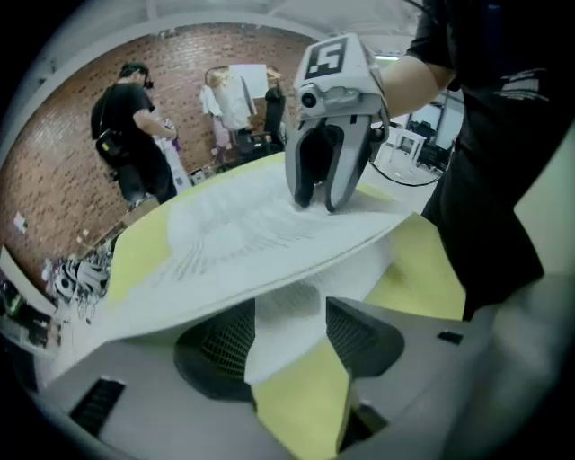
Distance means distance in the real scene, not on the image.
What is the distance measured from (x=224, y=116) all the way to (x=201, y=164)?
90.3cm

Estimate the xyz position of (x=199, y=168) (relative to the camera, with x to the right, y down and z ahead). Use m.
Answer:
(-1.515, -1.047, 1.885)

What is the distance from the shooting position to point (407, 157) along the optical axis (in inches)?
103.00

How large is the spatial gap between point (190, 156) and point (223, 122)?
30.55 inches

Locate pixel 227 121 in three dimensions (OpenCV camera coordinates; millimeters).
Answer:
(-826, -1429, 1386)

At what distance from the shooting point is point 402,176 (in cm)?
193.5

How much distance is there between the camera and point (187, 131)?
141.4cm

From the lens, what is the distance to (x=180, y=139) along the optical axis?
141.9 cm

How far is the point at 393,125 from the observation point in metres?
1.521

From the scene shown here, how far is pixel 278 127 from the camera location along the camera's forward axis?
4.450 feet

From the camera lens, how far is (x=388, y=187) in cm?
170.5

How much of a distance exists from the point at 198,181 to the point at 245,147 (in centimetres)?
94.2

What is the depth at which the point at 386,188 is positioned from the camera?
168.3 centimetres

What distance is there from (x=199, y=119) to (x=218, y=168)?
859 mm

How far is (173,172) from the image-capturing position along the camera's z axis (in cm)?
142.9

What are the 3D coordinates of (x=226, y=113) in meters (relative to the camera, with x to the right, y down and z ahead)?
(-0.811, -1.485, 1.293)
